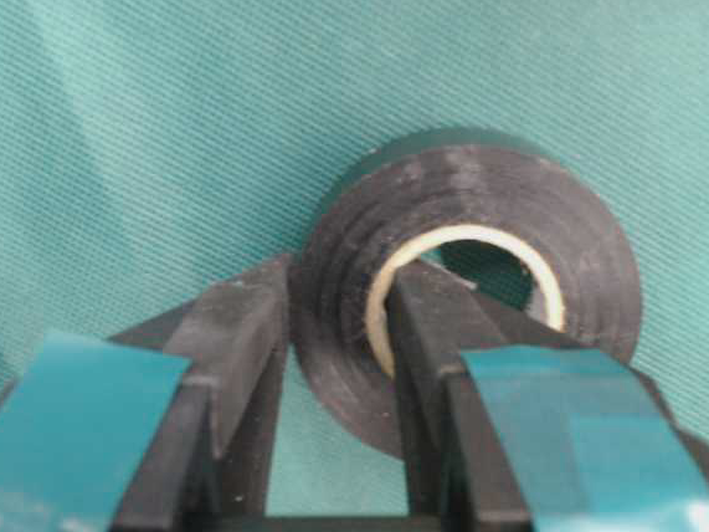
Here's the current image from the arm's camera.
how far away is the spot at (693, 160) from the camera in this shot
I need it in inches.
Close to 6.4 inches.
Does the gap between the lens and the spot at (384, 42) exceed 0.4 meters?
nope
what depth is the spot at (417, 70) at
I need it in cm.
The spot at (417, 70) sits about 15.6 centimeters away.
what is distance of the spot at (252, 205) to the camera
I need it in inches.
About 6.4 inches from the camera.
